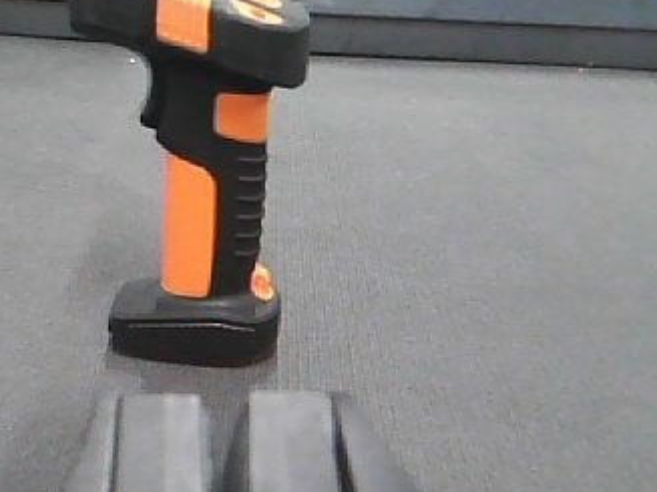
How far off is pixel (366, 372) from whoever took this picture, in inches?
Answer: 17.7
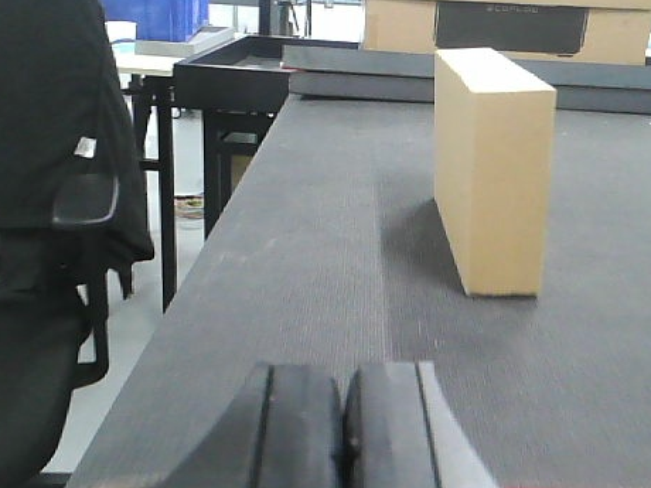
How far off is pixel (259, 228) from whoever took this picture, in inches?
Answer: 24.7
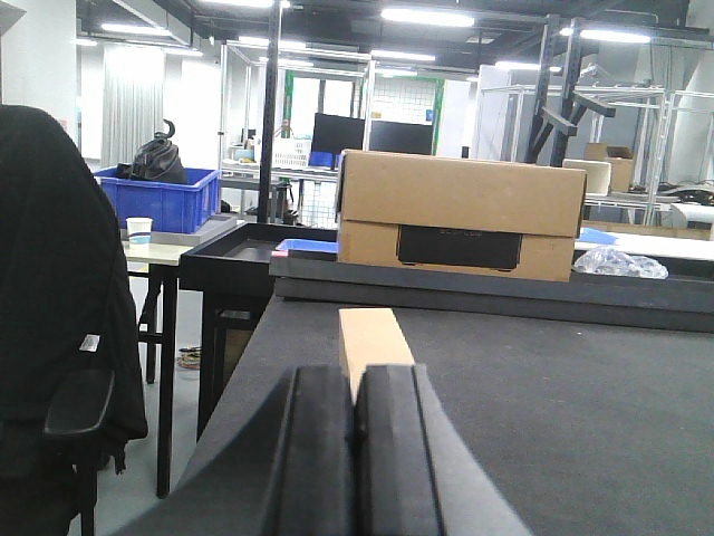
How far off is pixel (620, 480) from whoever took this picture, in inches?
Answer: 22.2
